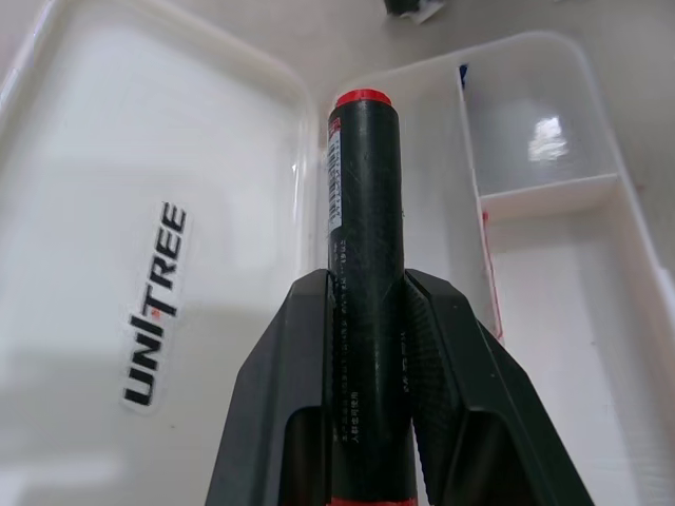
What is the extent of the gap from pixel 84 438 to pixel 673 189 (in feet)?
0.552

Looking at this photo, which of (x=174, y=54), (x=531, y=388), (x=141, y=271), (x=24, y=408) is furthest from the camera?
(x=174, y=54)

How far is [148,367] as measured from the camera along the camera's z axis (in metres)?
0.100

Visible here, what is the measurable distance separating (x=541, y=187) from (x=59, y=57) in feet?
0.477

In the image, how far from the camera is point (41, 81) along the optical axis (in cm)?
10.9

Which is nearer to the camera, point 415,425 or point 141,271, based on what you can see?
point 415,425

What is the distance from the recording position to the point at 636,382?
105 mm

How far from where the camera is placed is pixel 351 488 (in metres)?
0.079

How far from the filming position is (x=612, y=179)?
127 mm

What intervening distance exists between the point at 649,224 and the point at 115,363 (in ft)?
0.489

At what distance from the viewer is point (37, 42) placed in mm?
111

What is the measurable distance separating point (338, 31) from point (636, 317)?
193mm

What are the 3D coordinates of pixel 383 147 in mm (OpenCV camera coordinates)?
(11, -26, 100)

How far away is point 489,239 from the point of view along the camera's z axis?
0.136 meters

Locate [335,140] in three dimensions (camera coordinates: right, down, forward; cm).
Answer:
(0.0, -2.9, 10.5)

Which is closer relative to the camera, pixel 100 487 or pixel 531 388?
pixel 531 388

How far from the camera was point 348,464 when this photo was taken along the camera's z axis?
8.0 centimetres

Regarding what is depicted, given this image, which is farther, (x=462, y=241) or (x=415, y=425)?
(x=462, y=241)

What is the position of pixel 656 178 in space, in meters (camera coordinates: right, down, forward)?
(0.098, -0.023, 0.125)

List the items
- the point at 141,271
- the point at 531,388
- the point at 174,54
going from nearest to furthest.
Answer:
the point at 531,388, the point at 141,271, the point at 174,54

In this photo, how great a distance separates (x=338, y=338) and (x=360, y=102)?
2.28 inches

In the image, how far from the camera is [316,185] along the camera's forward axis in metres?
0.148

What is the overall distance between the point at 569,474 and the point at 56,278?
0.108 m
